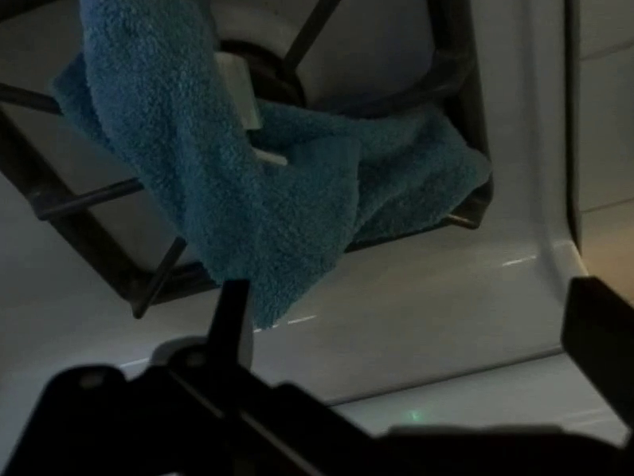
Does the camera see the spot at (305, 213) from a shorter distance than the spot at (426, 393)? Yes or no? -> Yes
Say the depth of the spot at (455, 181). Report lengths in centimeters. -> 32.7 cm
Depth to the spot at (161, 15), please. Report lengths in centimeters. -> 22.5 cm
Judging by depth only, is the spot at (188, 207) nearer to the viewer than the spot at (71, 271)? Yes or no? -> Yes
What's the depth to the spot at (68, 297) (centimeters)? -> 42.1 cm
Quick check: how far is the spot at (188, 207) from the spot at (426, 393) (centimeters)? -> 23.9 cm
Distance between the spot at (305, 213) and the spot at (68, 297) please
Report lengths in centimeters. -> 24.1 cm
